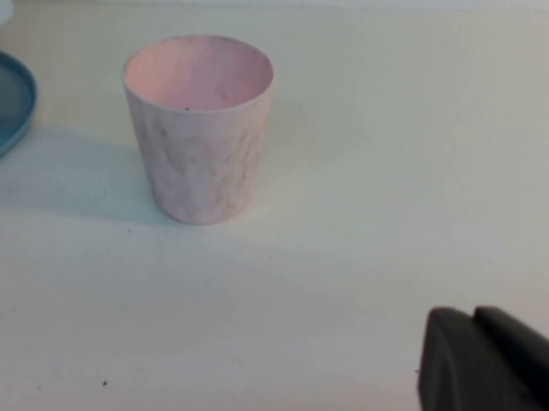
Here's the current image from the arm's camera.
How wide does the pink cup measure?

6.9 cm

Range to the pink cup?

36.9 cm

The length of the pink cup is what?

11.0 cm

